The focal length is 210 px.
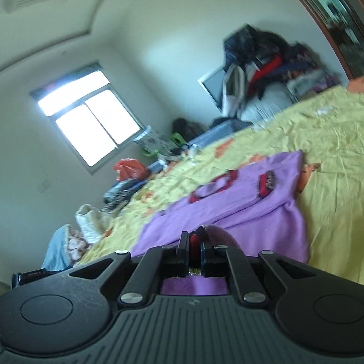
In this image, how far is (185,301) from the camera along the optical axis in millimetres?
55

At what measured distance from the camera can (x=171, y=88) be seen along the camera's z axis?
3.098 m

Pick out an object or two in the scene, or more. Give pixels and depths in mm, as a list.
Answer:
- yellow bedspread (359, 168): 229 mm
- purple sweater (241, 205): 390 mm

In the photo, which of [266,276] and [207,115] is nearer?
[266,276]

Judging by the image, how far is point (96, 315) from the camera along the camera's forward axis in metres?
0.046

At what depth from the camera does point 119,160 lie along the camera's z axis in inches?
109.05

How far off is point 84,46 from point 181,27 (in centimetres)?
160.9

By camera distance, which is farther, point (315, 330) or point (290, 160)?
point (290, 160)

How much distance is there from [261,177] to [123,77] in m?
3.402

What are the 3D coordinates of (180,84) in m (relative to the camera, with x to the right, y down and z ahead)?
(-0.034, -1.487, 2.963)

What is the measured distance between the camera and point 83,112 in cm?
262.9

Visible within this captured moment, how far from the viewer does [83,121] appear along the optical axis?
261.9 cm

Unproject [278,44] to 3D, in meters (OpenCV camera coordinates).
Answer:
(0.929, -1.379, 1.591)

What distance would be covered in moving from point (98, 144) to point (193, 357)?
2928 mm

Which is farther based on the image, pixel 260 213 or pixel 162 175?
pixel 162 175

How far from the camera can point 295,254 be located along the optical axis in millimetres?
216

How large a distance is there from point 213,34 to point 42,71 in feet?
8.070

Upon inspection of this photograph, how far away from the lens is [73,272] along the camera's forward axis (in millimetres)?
67
